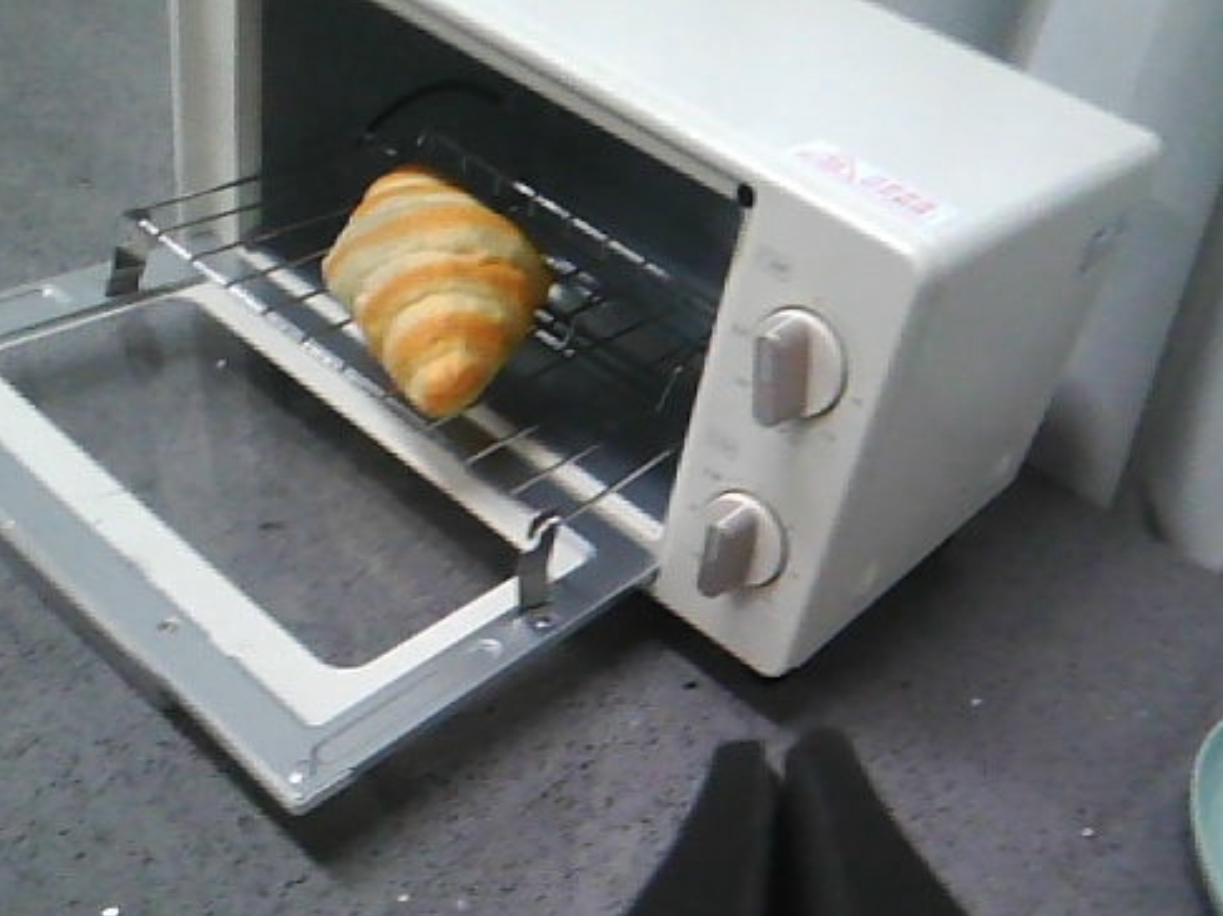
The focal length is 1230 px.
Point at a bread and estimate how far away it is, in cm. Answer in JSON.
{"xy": [441, 280], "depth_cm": 45.9}
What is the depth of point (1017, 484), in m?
0.669
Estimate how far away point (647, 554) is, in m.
0.479
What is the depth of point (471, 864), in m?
0.401
